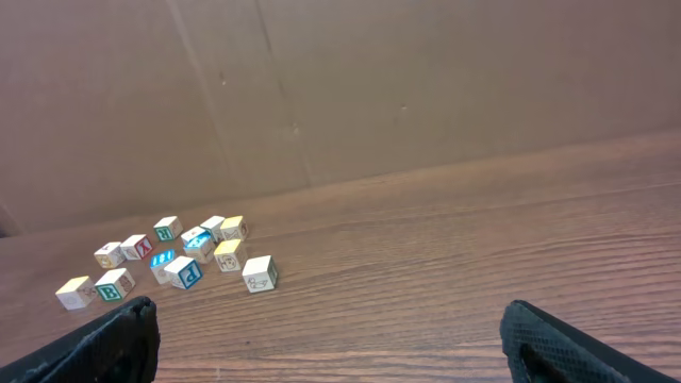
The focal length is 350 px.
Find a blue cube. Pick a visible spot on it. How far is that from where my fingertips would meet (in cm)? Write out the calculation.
Where the fingertips would meet: pixel (336, 316), depth ≈ 9.5 cm
Blue cube: pixel (183, 273), depth ≈ 44.6 cm
Ahead = object depth - fingertip depth = 44.6 - 9.5 = 35.1 cm
Right of the fingertips ≈ -19.9 cm
Down from the fingertips ≈ 7.4 cm
Distance = √(ahead² + right² + down²) = √(35.1² + (-19.9)² + 7.4²) = 41.0 cm
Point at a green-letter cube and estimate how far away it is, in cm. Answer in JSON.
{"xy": [110, 286], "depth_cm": 45.9}
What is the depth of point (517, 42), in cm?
52.0
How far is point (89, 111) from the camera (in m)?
0.662
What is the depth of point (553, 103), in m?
0.552
